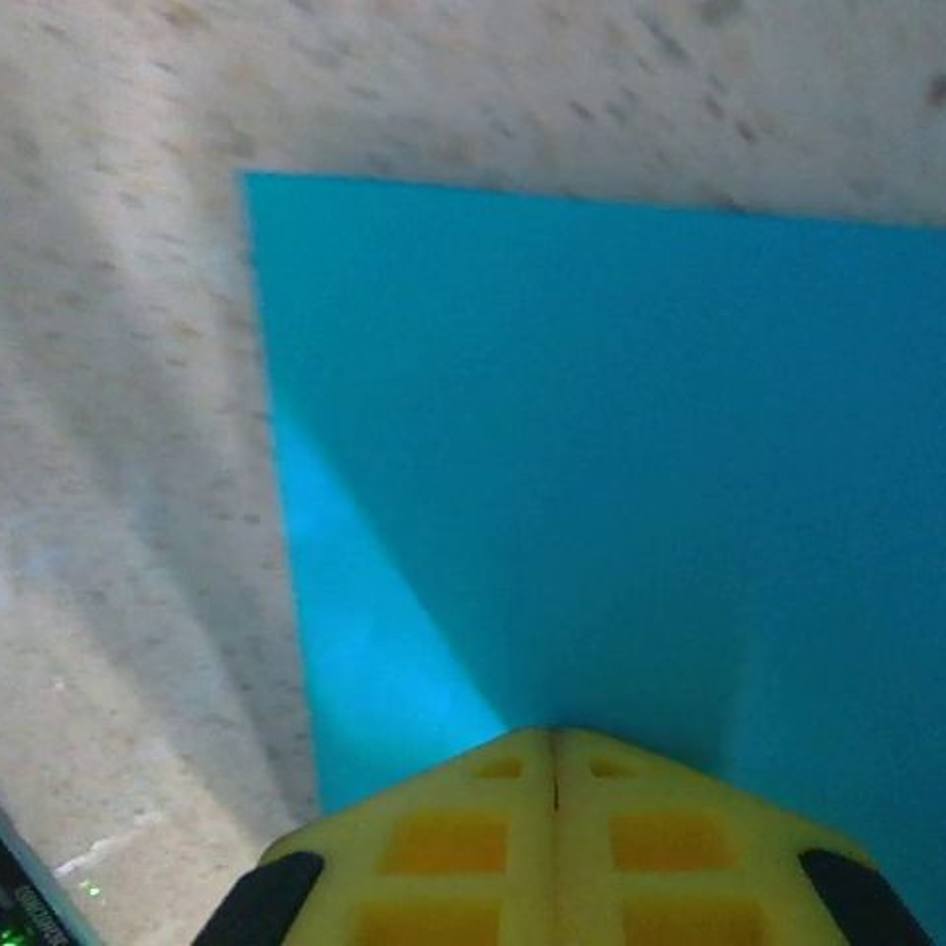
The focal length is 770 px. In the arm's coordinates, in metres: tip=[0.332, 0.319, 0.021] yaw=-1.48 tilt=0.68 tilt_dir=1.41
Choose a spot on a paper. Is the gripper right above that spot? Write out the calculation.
Paper: at (742, 454)
Going straight down, the gripper lands at: (577, 751)
Offset right in the picture ~ 0.020 m
Offset up in the picture ~ 0.042 m
Picture right, in the arm's axes = (cos(yaw), sin(yaw)) = (cos(-1.48), sin(-1.48)) = (0.091, -0.996)
Picture up, in the arm's axes = (-sin(yaw), cos(yaw)) = (0.996, 0.091)
Move = offset right * picture right + offset up * picture up = 0.020 * (0.091, -0.996) + 0.042 * (0.996, 0.091) = (0.044, -0.016) m
New position = tip + move = (0.332, 0.319) + (0.044, -0.016) = (0.376, 0.303) m
Length of the move = sqrt(0.044**2 + (-0.016)**2) = 0.047 m
Lined up (within 0.02 m)? 0.047 >= 0.02, so no
